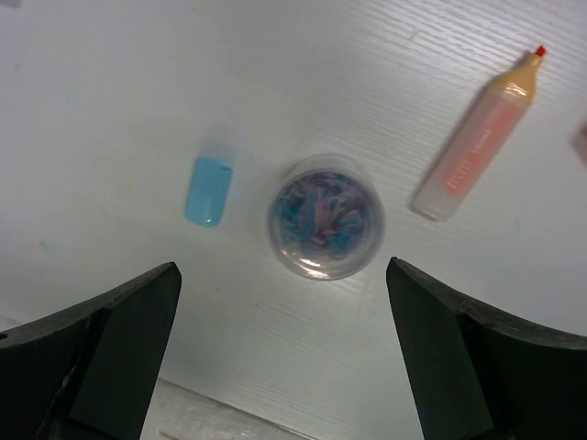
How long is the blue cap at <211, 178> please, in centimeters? roughly 4.2 centimeters
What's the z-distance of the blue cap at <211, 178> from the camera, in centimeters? roughly 21.5 centimeters
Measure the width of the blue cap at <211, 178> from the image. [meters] roughly 0.022 meters
